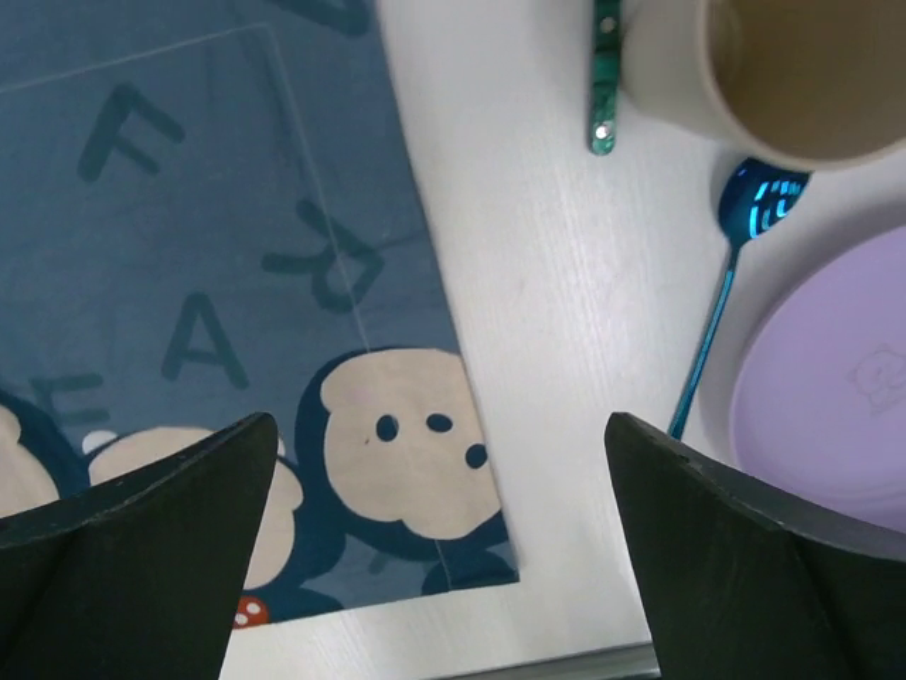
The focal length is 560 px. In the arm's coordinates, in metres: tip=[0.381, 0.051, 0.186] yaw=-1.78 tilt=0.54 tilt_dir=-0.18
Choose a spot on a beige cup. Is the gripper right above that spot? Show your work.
Beige cup: at (797, 81)
Where the gripper would land: (447, 284)
Offset right in the image: about 0.137 m
Offset up in the image: about 0.098 m
Image right, in the arm's axes = (cos(yaw), sin(yaw)) = (cos(-1.78), sin(-1.78)) = (-0.208, -0.978)
Image up, in the arm's axes = (-sin(yaw), cos(yaw)) = (0.978, -0.208)
Move = offset right * image right + offset up * image up = 0.137 * (-0.208, -0.978) + 0.098 * (0.978, -0.208) = (0.067, -0.154) m
New position = tip + move = (0.381, 0.051) + (0.067, -0.154) = (0.448, -0.103) m
Distance to move = sqrt(0.067^2 + (-0.154)^2) = 0.168 m
Lined up (within 0.02 m)? 0.168 >= 0.02, so no
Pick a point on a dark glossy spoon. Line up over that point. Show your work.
Dark glossy spoon: at (762, 191)
Where the gripper would land: (447, 284)
Offset right in the image: about 0.154 m
Offset up in the image: about 0.053 m
Image right, in the arm's axes = (cos(yaw), sin(yaw)) = (cos(-1.78), sin(-1.78)) = (-0.208, -0.978)
Image up, in the arm's axes = (-sin(yaw), cos(yaw)) = (0.978, -0.208)
Move = offset right * image right + offset up * image up = 0.154 * (-0.208, -0.978) + 0.053 * (0.978, -0.208) = (0.020, -0.162) m
New position = tip + move = (0.381, 0.051) + (0.020, -0.162) = (0.401, -0.111) m
Distance to move = sqrt(0.020^2 + (-0.162)^2) = 0.163 m
Lined up already (within 0.02 m)? 0.163 >= 0.02, so no
